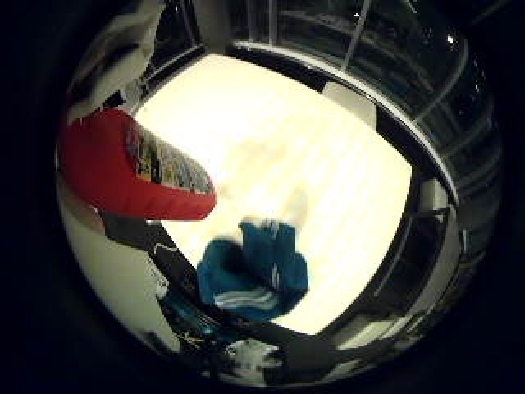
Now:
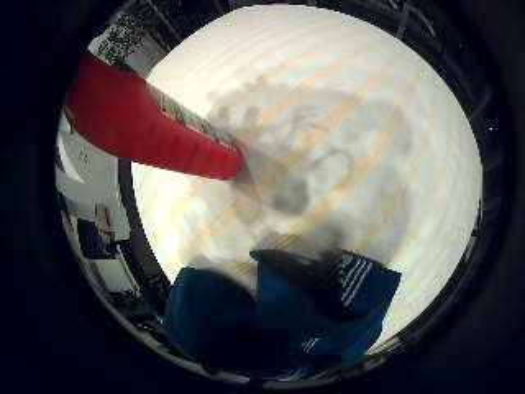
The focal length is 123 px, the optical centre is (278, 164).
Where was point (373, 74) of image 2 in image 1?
[286, 143]
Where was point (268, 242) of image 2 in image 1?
[244, 220]
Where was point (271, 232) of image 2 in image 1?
[244, 216]
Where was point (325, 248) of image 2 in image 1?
[264, 220]
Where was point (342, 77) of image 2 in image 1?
[268, 150]
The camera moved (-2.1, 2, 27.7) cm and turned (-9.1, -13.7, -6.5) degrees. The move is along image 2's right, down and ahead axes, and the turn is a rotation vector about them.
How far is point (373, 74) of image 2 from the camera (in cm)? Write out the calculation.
Match in image 1: (286, 143)
Lens distortion: too large to triangulate
Depth by eye: about 15.4 cm
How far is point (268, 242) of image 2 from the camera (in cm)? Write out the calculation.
Match in image 1: (244, 220)
Lens distortion: too large to triangulate
Depth by eye: about 12.7 cm
